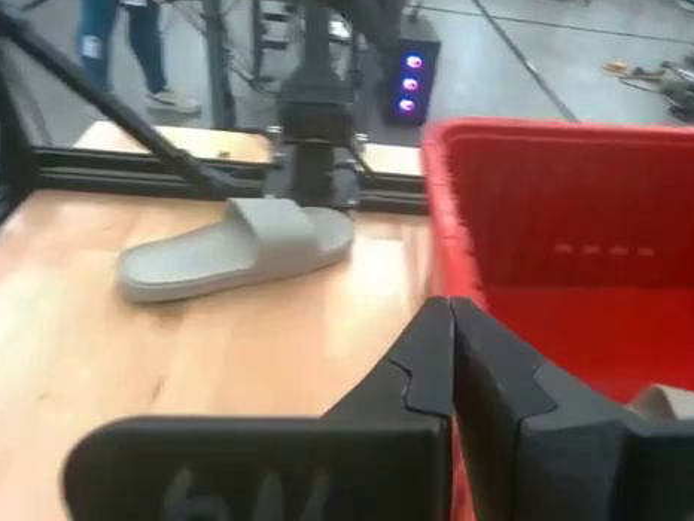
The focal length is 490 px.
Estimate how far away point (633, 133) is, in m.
0.460
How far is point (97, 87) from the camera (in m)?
0.547
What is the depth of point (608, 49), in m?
4.333
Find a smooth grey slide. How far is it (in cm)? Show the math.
Location: (276, 240)
Edge pixels: (117, 267), (351, 220)
Apparent span = √((351 - 117)² + (267 - 220)²) = 239 px
True span ≈ 26.1 cm
Depth = focal length · true span / apparent span = 490 · 26.1 / 239 = 53.5 cm
